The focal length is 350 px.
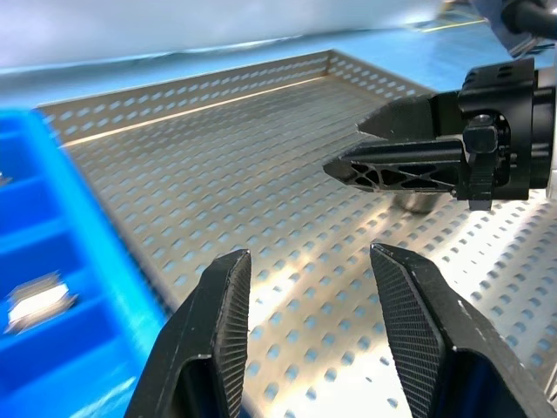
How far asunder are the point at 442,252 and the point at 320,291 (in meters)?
0.110

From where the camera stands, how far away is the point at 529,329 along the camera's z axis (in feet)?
0.730

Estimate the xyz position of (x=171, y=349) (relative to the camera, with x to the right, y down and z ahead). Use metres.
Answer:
(-0.020, 0.026, 0.064)

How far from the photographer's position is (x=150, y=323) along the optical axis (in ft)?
0.425

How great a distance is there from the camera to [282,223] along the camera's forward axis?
27.3 cm

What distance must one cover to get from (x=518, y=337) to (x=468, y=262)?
6.2 cm

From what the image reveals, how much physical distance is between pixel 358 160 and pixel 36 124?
0.223m

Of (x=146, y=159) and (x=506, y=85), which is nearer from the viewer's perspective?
(x=506, y=85)

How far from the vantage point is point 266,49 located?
0.557 meters

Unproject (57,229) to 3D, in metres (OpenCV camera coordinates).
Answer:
(-0.124, 0.010, 0.190)

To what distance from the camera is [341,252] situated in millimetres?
255

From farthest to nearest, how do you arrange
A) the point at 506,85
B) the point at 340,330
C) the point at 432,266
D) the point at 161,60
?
the point at 161,60 > the point at 340,330 > the point at 506,85 > the point at 432,266

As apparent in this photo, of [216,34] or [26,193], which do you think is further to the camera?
[216,34]

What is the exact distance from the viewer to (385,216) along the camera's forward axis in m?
0.291

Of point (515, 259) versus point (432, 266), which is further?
point (515, 259)

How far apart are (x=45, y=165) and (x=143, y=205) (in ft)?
0.260

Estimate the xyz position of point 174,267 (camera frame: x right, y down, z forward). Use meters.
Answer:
(-0.070, 0.038, 0.229)

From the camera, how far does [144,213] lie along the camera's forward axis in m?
0.265

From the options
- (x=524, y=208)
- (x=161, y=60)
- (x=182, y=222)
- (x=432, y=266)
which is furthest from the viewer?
(x=161, y=60)

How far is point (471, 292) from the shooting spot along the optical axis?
240mm

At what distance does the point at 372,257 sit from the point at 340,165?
0.103 meters

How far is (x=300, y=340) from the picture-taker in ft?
0.655

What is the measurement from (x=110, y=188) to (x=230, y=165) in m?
0.106
